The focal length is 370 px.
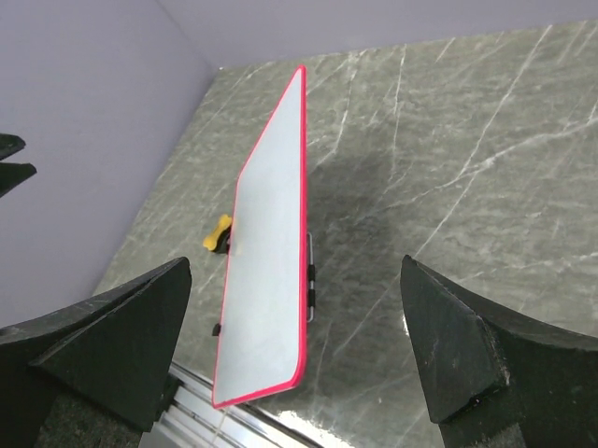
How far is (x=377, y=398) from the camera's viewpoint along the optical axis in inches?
17.83

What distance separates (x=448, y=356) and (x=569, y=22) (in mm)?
698

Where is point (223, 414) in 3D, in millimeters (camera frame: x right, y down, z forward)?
(-122, 284, 536)

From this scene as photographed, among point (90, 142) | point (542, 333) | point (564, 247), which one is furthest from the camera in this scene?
point (90, 142)

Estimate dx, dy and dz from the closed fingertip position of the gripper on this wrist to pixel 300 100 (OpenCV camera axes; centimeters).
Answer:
(-0.3, -17.4, 31.9)

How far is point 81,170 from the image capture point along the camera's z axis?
2.612 feet

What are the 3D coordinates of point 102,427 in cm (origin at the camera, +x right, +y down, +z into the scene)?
(-4.9, 5.0, 8.8)

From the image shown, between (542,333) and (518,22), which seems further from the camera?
(518,22)

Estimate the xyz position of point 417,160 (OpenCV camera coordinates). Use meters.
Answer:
(0.177, -0.099, 0.585)

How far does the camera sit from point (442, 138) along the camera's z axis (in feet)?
1.91

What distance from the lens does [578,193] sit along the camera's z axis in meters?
0.45

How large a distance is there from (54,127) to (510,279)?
86.4 centimetres

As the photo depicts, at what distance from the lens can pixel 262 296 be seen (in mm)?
425

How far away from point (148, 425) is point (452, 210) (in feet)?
1.60

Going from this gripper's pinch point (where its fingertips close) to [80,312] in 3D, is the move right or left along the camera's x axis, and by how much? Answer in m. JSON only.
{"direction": "left", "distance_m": 0.050}

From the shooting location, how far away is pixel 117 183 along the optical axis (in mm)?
861

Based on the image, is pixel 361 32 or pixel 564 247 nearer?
pixel 564 247

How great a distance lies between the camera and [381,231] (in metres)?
0.56

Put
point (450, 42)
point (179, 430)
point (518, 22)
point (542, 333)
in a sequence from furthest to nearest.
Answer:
1. point (450, 42)
2. point (518, 22)
3. point (179, 430)
4. point (542, 333)

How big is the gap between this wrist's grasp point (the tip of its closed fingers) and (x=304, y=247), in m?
0.21

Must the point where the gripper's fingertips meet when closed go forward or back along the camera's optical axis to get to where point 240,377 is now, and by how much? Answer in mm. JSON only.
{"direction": "forward", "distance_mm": 275}

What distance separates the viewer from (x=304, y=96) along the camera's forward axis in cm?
47.1

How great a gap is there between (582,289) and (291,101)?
16.55 inches

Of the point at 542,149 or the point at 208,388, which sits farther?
the point at 208,388

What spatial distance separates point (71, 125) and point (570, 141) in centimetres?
90.2

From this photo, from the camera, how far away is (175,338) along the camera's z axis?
0.13 meters

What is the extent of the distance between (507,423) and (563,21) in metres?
0.72
